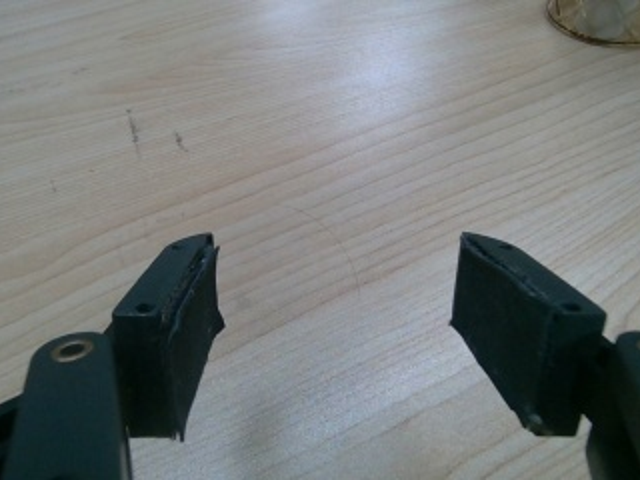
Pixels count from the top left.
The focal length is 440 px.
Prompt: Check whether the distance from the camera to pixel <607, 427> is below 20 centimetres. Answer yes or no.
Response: yes

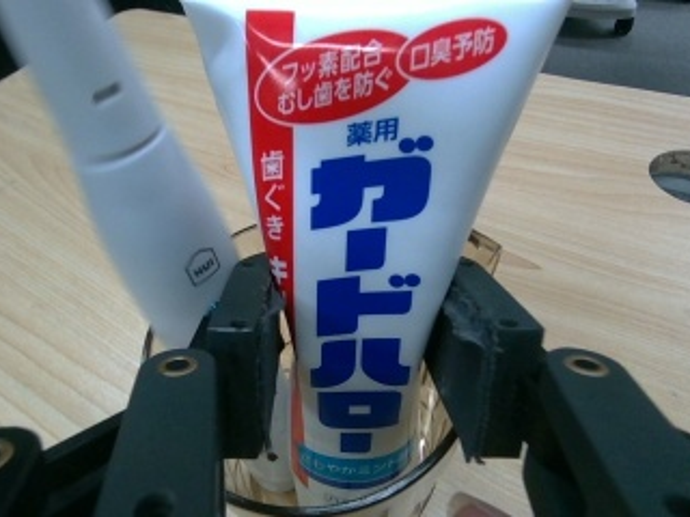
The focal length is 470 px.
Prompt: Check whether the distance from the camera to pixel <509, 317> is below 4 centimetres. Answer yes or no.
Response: no

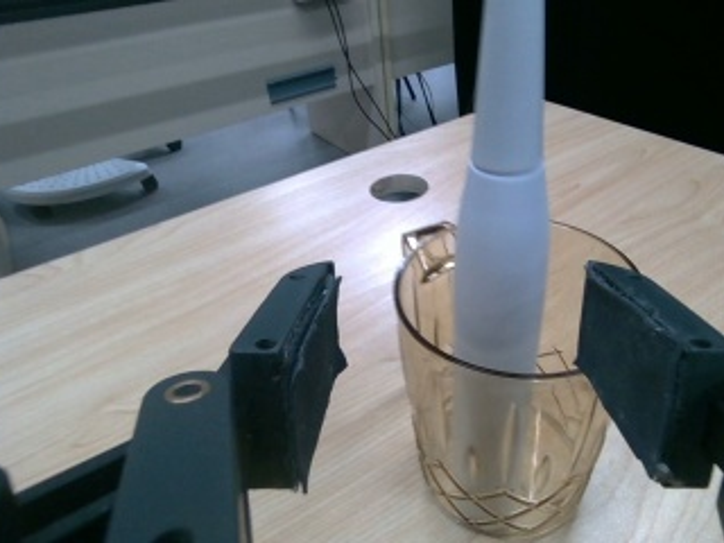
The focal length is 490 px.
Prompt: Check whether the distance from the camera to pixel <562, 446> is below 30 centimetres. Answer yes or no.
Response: yes

